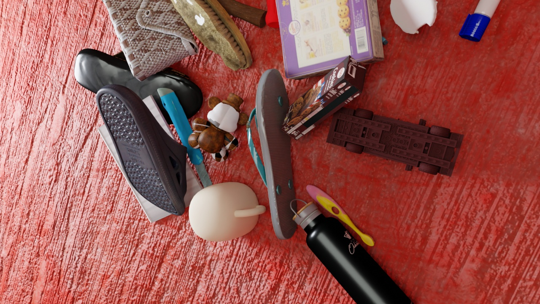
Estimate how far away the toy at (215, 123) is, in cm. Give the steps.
Endpoints: (237, 95), (205, 152)
Real size ≈ 11.2 cm
Size in pixels = √((237 - 205)² + (152 - 95)²) = 65 px
Focal length ≈ 390 px
Depth = focal length × real size / size in pixels = 390 × 11.2 / 65 = 67.2 cm
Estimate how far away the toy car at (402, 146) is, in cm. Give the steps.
Endpoints: (332, 119), (456, 158)
Real size ≈ 18.3 cm
Size in pixels = √((456 - 332)² + (158 - 119)²) = 130 px
Depth = focal length × real size / size in pixels = 390 × 18.3 / 130 = 54.9 cm
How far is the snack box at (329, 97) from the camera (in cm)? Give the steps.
Endpoints: (285, 132), (363, 66)
Real size ≈ 14.8 cm
Size in pixels = √((363 - 285)² + (132 - 66)²) = 102 px
Depth = focal length × real size / size in pixels = 390 × 14.8 / 102 = 56.6 cm
